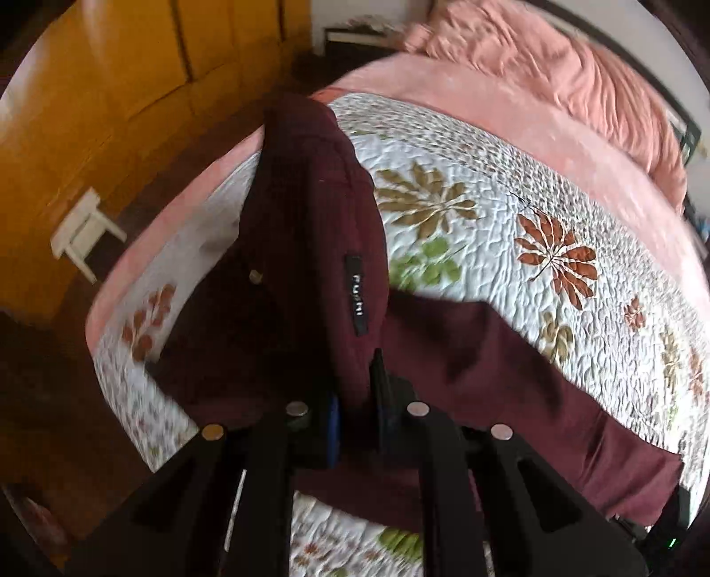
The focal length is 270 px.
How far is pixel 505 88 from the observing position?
2.095 ft

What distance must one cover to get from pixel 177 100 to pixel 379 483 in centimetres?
153.2

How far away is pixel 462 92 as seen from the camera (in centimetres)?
55.0

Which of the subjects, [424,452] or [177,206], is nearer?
[424,452]

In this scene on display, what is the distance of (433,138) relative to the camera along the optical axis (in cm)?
40.1

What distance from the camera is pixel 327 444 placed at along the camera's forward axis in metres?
0.067

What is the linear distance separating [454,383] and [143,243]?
1.443 ft

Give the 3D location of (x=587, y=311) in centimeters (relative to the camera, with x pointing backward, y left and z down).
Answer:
(-27.0, -31.1, 2.6)

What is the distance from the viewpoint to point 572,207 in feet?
1.184

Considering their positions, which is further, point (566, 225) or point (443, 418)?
point (566, 225)

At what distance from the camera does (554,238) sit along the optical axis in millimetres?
321

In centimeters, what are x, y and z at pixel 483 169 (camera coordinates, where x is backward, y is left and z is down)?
(-37.2, -20.2, -19.6)

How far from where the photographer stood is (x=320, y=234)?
0.104 meters

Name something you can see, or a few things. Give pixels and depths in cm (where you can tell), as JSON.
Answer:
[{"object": "quilted floral bedspread", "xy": [510, 213], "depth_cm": 33.1}, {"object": "pink blanket", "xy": [555, 80]}, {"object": "small white stool", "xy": [84, 231]}]

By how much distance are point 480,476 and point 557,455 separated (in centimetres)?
21.9

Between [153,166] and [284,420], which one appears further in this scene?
[153,166]

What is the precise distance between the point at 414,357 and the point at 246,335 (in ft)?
0.495

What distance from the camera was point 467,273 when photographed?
28.3 centimetres
